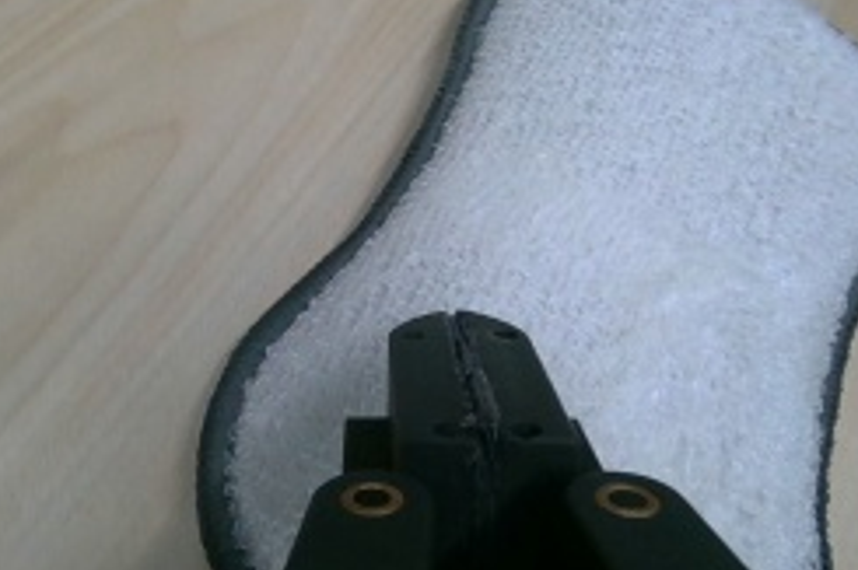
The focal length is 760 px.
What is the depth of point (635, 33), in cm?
16.7
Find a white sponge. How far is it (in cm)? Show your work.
Pixel: (649, 197)
Endpoints: (336, 248), (841, 364)
Size in pixels = √((841 - 336)² + (364 - 248)²) = 518 px
True size ≈ 9.9 cm
Distance from the camera = focal length × true size / size in pixels = 760 × 9.9 / 518 = 14.5 cm
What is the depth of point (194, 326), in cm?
13.4
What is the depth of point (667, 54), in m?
0.165
